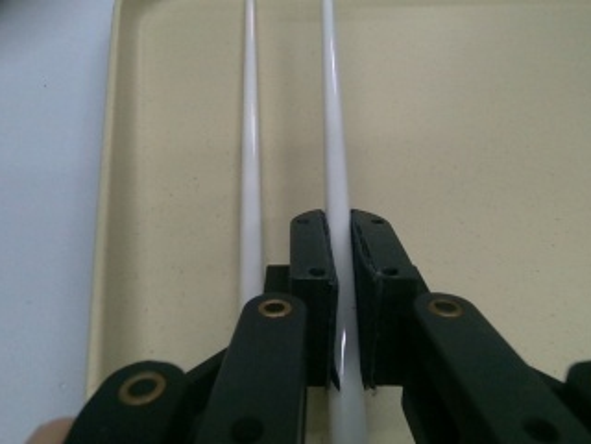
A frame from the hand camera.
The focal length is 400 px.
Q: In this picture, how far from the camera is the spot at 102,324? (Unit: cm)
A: 10.1 cm
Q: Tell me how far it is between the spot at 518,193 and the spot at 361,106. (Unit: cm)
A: 6.7 cm
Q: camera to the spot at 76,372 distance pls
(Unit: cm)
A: 9.8 cm
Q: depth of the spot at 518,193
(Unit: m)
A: 0.143 m
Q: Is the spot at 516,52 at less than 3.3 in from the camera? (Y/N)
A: N
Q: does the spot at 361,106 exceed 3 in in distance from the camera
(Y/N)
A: Y
